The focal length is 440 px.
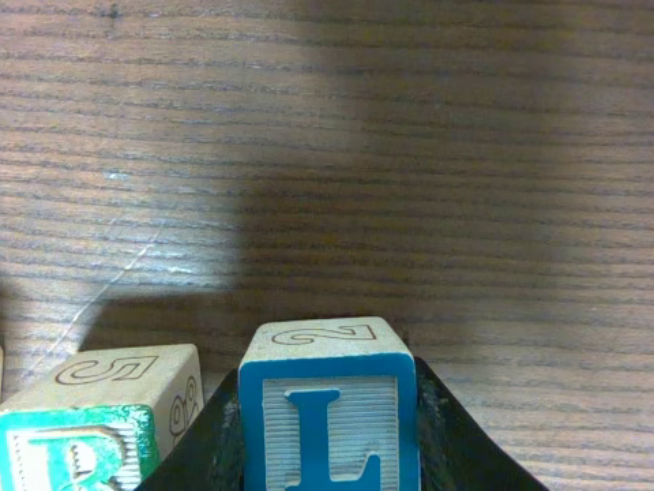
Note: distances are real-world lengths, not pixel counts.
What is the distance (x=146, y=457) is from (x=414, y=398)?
0.158 feet

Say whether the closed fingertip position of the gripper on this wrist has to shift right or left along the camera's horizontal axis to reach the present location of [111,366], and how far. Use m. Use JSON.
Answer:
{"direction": "left", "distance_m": 0.044}

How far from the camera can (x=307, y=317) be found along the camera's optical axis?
0.347 feet

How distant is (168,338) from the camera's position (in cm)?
10.5

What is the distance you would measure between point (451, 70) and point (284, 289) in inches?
2.49

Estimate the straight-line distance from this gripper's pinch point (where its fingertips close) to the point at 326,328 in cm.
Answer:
1.7

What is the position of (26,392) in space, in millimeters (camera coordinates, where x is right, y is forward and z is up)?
(-58, 83, -28)

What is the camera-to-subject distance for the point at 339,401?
7.4cm

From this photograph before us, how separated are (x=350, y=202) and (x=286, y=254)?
0.019m

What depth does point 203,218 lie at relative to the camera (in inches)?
4.03

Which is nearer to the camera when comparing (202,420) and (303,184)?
(202,420)

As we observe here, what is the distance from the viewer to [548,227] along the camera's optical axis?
4.14 inches

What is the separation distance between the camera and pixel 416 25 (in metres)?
0.099

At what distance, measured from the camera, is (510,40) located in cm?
10.0

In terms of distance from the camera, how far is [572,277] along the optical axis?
0.107 m

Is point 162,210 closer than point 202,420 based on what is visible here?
No

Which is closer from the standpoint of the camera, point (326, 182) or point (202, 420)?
point (202, 420)

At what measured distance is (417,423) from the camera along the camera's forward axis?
0.069 metres

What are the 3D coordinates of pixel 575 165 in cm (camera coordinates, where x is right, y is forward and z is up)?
(5.8, 10.4, 1.9)

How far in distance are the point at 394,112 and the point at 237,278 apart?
0.173 ft

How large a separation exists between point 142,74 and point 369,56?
51mm

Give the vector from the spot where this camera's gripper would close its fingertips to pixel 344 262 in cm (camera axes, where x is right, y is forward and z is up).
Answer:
(0.7, 1.0, 3.0)

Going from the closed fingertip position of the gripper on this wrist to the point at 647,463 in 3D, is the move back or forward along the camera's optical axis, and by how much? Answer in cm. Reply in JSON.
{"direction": "forward", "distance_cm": 1.8}

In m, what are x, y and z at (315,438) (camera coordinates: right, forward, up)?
(-0.002, 0.074, -0.032)

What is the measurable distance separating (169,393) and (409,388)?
0.150 feet
